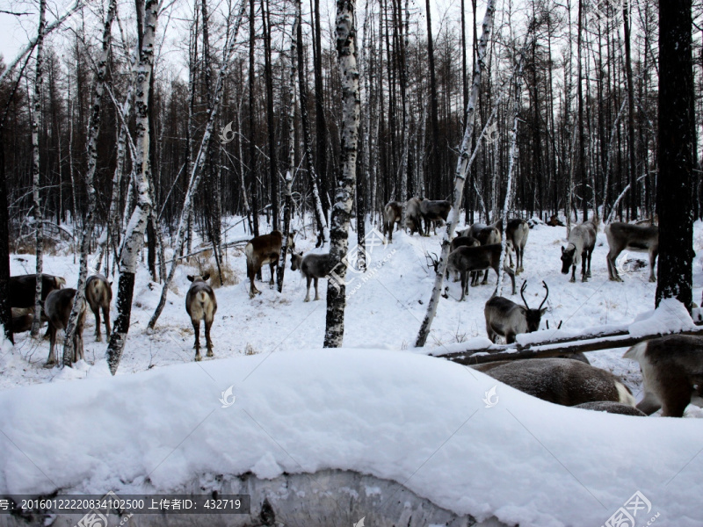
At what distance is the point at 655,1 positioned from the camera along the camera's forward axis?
12.0 m

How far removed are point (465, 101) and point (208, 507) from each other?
19.2 meters

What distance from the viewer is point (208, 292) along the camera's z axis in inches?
332

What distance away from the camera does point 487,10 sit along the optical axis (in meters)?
6.41

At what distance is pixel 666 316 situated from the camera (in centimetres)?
495

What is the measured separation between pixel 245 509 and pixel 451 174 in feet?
117

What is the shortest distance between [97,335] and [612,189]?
2872 cm

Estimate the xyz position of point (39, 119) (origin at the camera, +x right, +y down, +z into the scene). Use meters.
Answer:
(-5.65, -2.60, 7.80)

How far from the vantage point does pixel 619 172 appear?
20.8 m

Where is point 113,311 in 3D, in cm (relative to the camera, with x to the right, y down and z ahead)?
(-598, 120, 1082)

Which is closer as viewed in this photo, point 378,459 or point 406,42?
point 378,459

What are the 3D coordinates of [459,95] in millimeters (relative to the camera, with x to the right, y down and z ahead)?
(7982, -12479, 31305)

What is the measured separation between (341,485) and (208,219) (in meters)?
14.9

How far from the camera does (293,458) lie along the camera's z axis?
2091mm

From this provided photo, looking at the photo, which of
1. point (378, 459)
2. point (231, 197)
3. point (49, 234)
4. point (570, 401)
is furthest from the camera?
point (231, 197)

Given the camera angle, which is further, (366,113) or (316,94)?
(366,113)

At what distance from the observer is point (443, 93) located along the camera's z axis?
2640 cm

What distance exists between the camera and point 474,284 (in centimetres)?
1221

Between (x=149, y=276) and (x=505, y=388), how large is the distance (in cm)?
1318

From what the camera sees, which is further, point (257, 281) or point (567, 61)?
point (567, 61)

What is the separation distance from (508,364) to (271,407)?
279 centimetres

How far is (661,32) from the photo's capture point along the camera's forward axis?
5497 mm

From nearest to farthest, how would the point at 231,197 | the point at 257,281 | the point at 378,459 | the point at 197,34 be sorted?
the point at 378,459 → the point at 197,34 → the point at 257,281 → the point at 231,197
